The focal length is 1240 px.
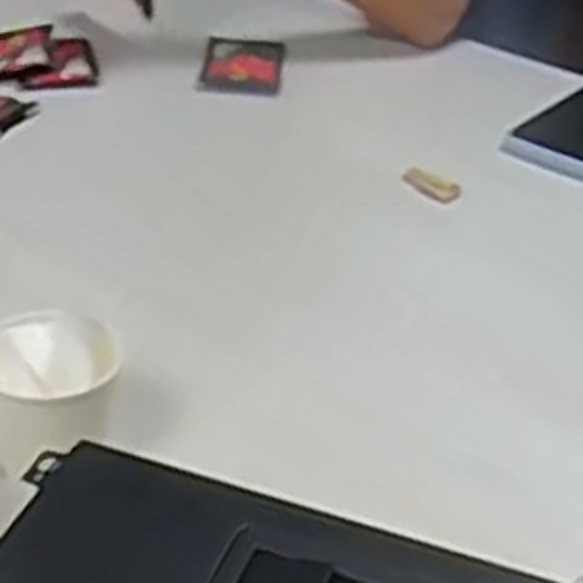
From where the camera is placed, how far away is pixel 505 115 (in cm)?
98.6

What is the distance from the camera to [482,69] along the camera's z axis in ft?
3.45

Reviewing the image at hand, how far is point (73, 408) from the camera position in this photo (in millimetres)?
555

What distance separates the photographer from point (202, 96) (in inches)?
39.30

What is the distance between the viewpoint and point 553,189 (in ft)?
3.00

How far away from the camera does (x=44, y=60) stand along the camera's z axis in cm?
101.0

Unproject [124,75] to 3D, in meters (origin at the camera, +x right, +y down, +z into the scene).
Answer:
(-0.137, -0.177, 1.013)

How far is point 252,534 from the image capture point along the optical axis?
449mm

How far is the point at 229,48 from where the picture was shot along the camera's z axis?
1070 mm

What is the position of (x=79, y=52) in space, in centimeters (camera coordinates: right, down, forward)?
(-17.7, -19.9, 102.6)

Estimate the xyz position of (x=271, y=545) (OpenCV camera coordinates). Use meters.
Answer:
(-0.007, 0.092, 0.447)

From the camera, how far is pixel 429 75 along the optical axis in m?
1.03
